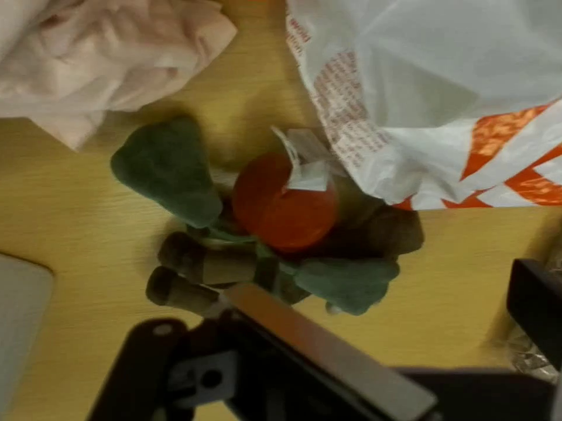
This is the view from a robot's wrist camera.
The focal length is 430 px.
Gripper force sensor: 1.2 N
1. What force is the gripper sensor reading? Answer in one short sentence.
The gripper force sensor reads 1.2 N.
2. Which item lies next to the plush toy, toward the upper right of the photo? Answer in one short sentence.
A white plastic bag with orange markings lies next to it.
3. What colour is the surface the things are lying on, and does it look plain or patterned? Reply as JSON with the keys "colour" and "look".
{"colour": "yellowish tan", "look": "mostly plain"}
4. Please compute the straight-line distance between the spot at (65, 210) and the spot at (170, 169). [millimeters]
Around 119 mm.
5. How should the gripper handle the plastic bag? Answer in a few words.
Pinch a fold gently, avoid tearing.
